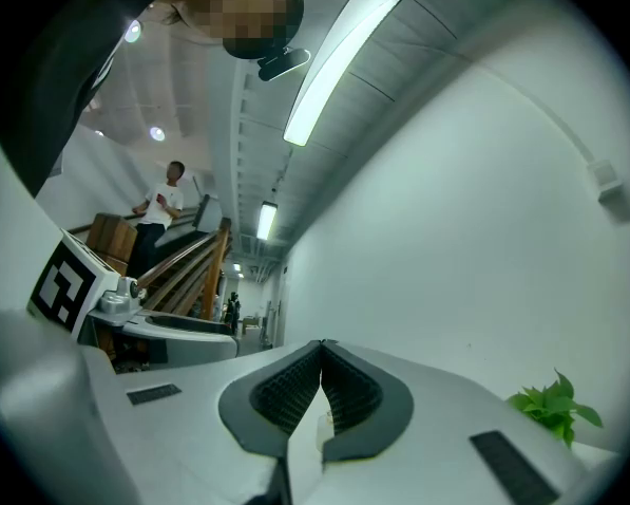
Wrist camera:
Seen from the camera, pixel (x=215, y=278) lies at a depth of 88.5 inches.
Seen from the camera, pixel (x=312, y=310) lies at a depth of 63.3 inches.
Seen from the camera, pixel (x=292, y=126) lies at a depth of 38.3 inches.
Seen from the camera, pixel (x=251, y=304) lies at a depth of 175.3 inches.
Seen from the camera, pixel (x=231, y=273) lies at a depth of 183.1 inches.
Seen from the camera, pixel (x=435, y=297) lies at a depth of 19.6 inches.
